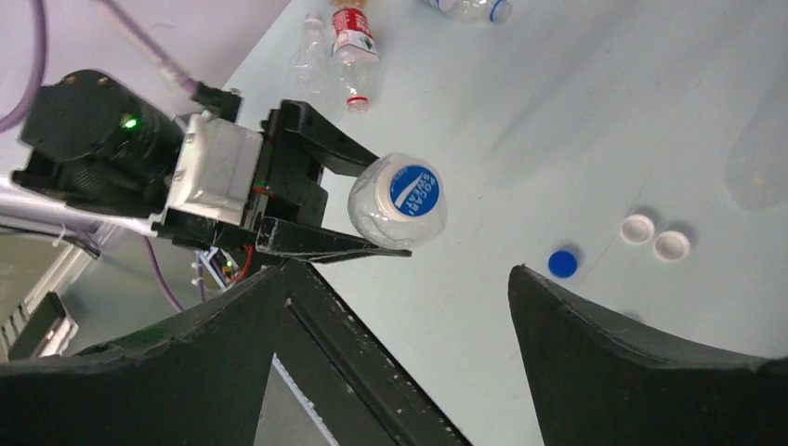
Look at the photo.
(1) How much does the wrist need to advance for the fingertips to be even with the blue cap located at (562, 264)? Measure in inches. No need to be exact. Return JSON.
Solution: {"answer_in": 6}
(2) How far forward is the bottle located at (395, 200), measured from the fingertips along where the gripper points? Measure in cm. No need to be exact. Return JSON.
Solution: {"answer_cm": 5}
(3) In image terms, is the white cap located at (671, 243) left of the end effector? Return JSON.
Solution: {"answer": false}
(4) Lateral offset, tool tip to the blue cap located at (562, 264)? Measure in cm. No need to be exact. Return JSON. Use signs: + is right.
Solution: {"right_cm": 18}
